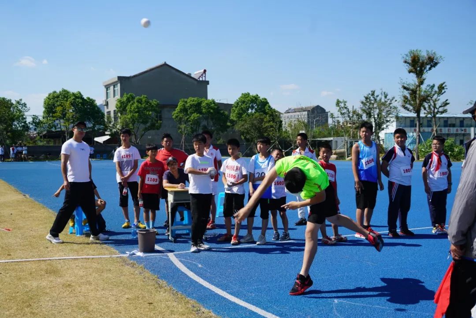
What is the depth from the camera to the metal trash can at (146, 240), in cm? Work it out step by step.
Edge pixels: (146, 229), (146, 252)
Physical size across the line of sight: about 38.3 cm
Size in the image = 252 - 229 = 23 px
Focal length: about 440 px
Distance = focal length * physical size / size in the image = 440 * 38.3 / 23 = 732.7 cm
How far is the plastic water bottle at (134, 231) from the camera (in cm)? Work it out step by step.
Edge pixels: (133, 224), (134, 238)
Physical size across the line of sight: about 27.9 cm
Size in the image = sqrt((134 - 133)^2 + (238 - 224)^2) = 14 px
Distance = focal length * physical size / size in the image = 440 * 27.9 / 14 = 876.9 cm
